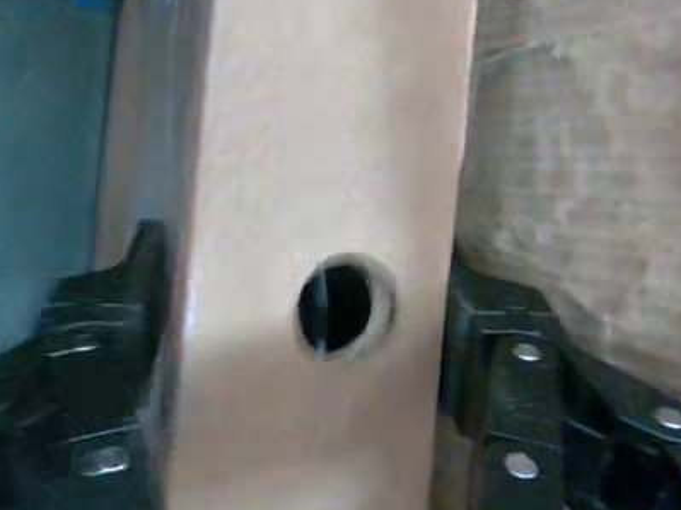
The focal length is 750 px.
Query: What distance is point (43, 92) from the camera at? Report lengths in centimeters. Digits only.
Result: 25.9
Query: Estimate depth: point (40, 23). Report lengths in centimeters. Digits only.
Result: 25.5
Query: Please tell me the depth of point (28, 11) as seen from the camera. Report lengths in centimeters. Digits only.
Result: 25.2
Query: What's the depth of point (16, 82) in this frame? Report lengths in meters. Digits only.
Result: 0.255
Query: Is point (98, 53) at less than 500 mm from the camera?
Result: Yes.
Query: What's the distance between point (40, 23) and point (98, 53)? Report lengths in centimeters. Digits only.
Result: 2.3
